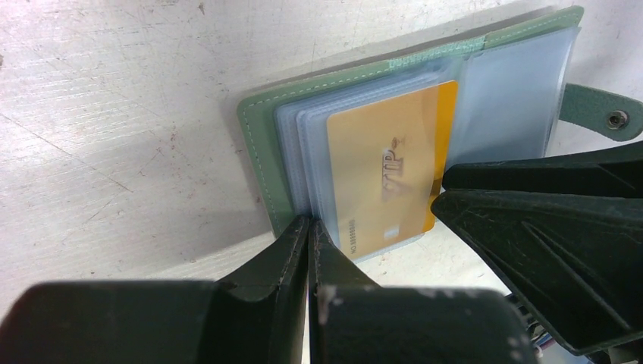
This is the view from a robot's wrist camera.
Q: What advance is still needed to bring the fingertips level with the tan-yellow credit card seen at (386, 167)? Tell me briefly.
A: 0.6 inches ahead.
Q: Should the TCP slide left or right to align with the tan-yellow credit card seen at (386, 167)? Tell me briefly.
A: right
